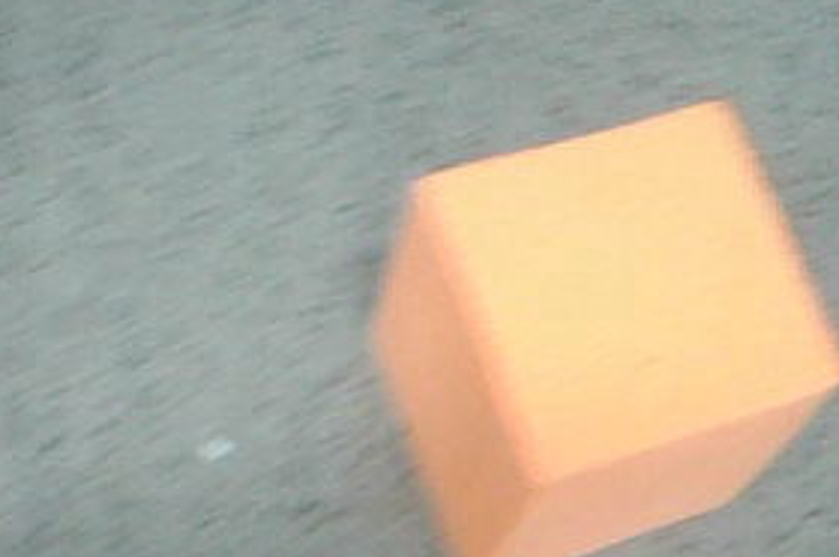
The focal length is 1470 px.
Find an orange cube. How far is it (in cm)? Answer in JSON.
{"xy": [606, 339], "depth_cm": 24.6}
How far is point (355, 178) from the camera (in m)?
0.32
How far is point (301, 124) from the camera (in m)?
0.33
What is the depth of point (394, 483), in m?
0.30
